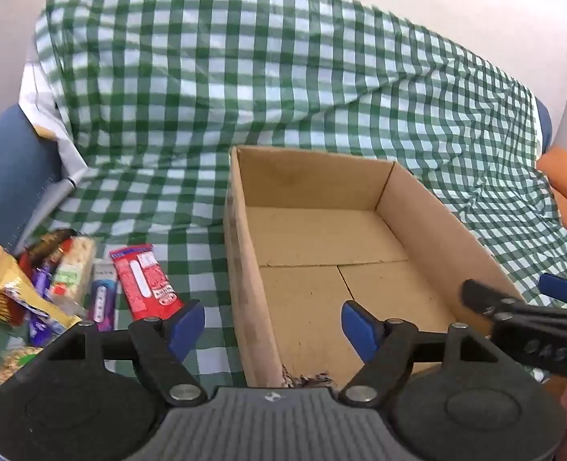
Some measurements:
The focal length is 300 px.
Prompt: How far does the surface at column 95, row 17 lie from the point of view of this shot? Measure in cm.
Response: 39.1

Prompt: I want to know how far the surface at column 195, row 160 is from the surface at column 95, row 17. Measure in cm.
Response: 39.4

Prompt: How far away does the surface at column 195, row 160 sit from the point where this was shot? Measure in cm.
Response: 59.4

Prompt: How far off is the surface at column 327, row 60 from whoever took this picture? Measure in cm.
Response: 60.1

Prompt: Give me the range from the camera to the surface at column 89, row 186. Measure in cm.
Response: 46.0

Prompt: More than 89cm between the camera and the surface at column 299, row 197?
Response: Nope.

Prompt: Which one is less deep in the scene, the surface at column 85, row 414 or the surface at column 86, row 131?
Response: surface at column 85, row 414

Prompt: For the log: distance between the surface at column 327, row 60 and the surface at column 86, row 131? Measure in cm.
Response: 54.8

